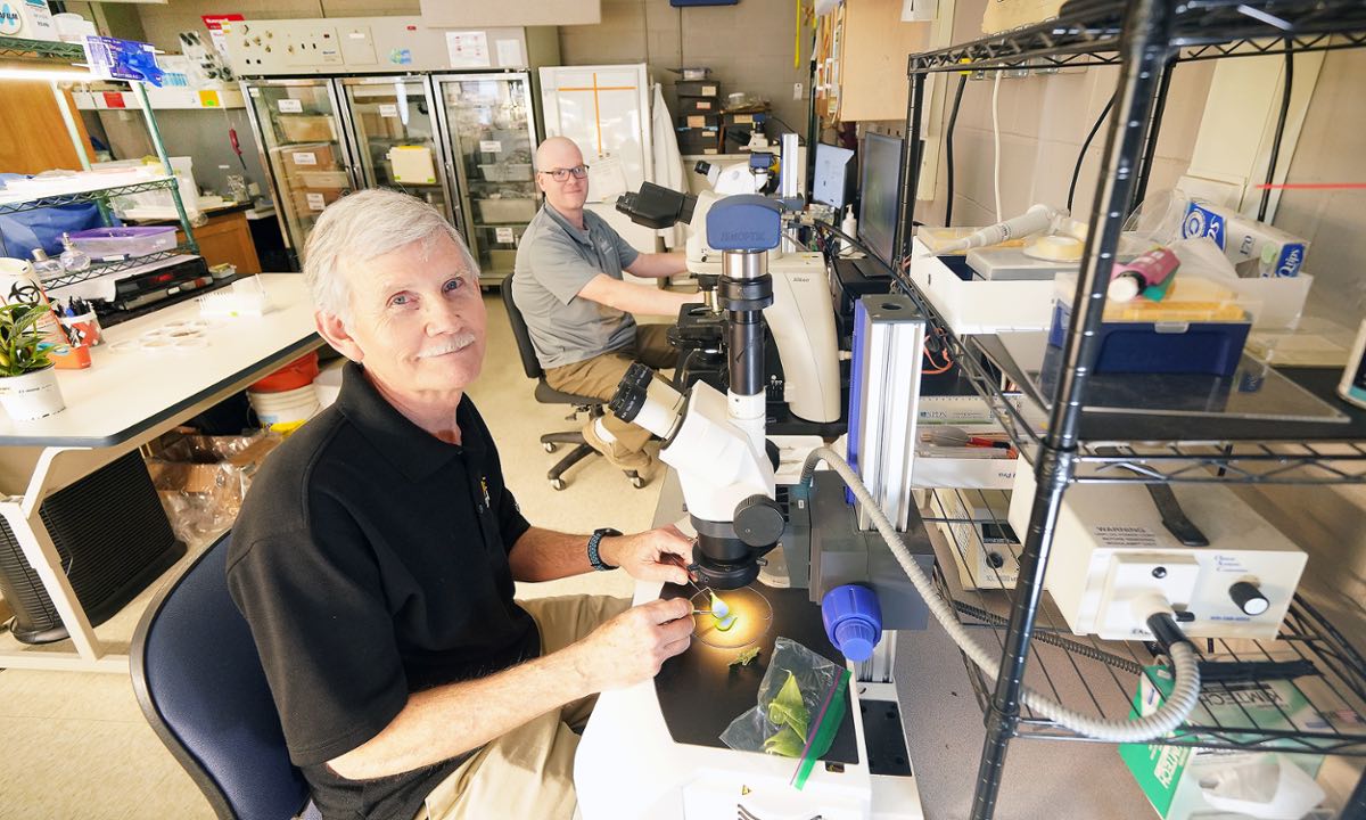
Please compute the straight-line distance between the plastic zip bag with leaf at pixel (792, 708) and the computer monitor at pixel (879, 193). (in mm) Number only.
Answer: 1597
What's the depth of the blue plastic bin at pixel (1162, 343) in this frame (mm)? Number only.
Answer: 697
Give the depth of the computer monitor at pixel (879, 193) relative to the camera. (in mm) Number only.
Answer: 2082
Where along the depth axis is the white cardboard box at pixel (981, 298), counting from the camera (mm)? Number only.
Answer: 830
